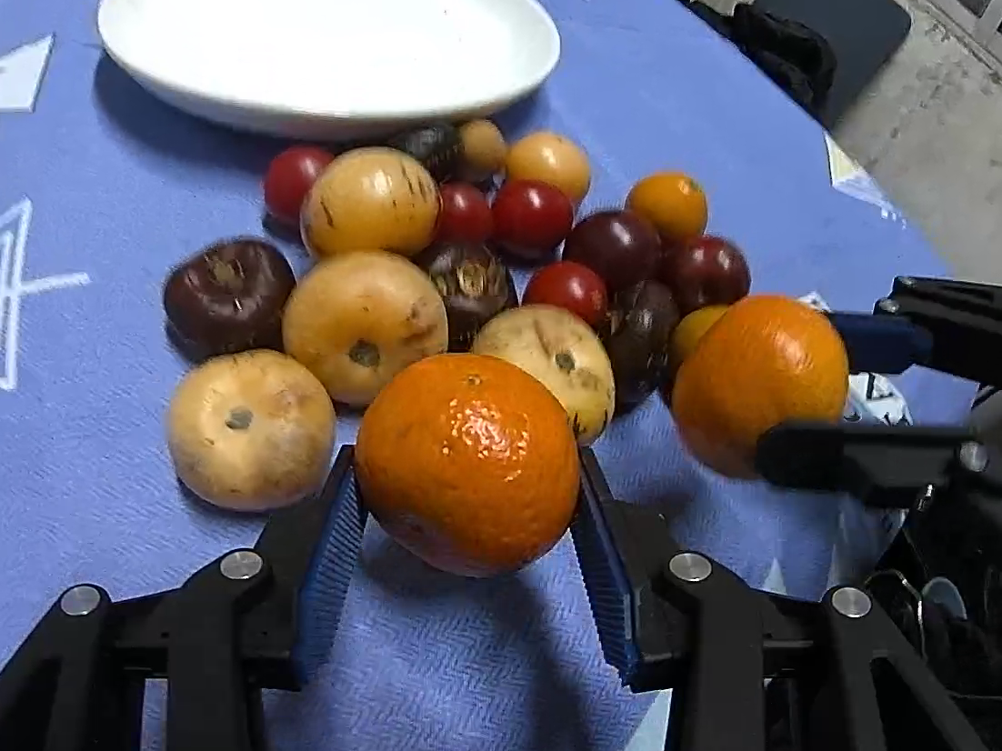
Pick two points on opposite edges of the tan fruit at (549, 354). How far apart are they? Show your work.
Actual size: about 4.2 cm
Opposite edges: (502, 314), (613, 409)
Size in the image = sqrt((613 - 502)^2 + (409 - 314)^2) = 146 px
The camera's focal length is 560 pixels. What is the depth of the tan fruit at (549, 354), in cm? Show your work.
Depth = focal length * actual size / size in the image = 560 * 4.2 / 146 = 16.1 cm
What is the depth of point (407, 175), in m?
0.165
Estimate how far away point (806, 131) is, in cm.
41.0
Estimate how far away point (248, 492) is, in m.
0.121
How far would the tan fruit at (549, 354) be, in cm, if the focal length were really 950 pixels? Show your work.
Depth = focal length * actual size / size in the image = 950 * 4.2 / 146 = 27.3 cm
